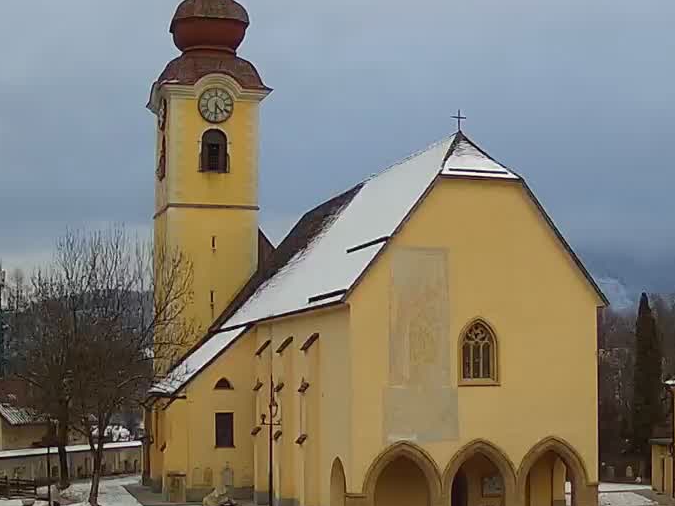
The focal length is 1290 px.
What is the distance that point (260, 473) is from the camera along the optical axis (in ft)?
159

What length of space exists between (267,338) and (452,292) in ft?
33.5

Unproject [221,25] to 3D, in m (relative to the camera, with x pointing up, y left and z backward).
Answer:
(9.97, 5.04, -57.67)

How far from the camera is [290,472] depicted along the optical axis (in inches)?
1737

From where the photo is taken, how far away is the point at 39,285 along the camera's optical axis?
59.1 metres

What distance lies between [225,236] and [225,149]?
3.87 metres

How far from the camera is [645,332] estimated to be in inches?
2647

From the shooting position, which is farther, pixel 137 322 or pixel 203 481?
pixel 137 322

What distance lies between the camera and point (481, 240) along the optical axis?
41310mm

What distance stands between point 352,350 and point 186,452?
517 inches

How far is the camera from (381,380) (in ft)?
130

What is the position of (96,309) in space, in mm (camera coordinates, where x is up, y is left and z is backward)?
(-2464, 10331, -56294)

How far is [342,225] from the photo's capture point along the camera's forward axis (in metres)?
48.6

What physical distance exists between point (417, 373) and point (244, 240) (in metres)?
20.2

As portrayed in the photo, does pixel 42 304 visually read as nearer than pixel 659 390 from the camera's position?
Yes

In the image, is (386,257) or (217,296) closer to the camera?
(386,257)

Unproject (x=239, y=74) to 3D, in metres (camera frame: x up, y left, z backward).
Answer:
(7.85, 4.27, -57.74)

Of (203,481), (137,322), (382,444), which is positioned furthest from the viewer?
(137,322)

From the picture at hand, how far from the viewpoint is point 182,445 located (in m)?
50.0

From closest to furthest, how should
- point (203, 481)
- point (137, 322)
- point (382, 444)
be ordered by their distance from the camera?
point (382, 444)
point (203, 481)
point (137, 322)

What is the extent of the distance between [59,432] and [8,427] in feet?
57.0

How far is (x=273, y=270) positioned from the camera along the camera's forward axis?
5462 cm

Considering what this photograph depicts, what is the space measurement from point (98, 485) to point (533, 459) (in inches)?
675
